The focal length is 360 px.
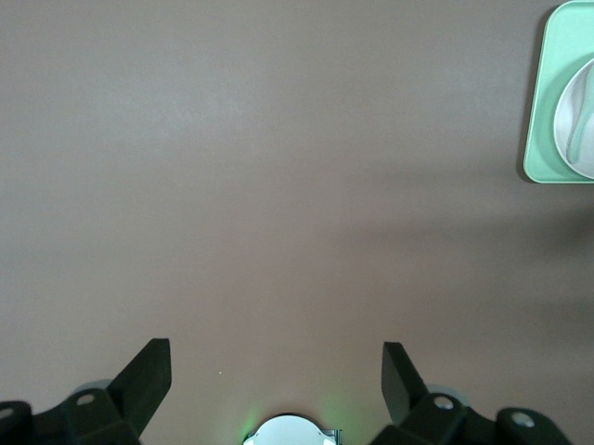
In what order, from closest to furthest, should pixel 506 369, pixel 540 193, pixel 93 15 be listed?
pixel 93 15 → pixel 540 193 → pixel 506 369

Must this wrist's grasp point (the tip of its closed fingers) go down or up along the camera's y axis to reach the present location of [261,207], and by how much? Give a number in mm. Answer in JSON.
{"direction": "up", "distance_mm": 95}

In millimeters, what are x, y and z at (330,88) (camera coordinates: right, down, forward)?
(49, -217, 563)

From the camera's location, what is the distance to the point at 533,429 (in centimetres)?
9.2

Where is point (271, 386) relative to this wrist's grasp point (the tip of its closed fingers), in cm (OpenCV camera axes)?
(-4.5, 24.8, 53.2)

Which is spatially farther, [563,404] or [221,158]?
[563,404]

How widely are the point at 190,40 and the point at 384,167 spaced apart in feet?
1.192

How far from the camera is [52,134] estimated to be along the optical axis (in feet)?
1.920

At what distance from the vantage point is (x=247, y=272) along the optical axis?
639 millimetres

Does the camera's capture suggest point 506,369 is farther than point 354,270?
Yes

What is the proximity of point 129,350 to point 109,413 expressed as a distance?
66.6cm

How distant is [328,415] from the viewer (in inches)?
28.03

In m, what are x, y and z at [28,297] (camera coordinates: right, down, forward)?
(-0.500, 0.130, 0.656)

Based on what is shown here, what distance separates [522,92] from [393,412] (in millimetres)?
603

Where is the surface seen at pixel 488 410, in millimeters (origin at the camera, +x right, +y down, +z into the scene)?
(373, 363, 704)

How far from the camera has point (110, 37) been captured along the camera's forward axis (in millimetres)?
548

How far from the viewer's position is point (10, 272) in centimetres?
64.4

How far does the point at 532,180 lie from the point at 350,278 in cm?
34.5

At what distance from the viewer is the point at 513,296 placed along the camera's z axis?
64.5cm

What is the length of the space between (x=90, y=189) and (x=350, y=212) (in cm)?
44.3

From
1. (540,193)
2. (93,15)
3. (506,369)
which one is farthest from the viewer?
(506,369)

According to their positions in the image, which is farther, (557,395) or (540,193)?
(557,395)

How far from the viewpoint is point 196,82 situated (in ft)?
1.847

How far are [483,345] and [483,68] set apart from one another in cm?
48.7

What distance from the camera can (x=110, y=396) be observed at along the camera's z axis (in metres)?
0.114

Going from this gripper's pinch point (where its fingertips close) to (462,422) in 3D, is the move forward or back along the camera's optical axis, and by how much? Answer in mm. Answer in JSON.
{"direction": "back", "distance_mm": 65}

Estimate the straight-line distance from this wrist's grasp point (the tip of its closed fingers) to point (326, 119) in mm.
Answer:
476
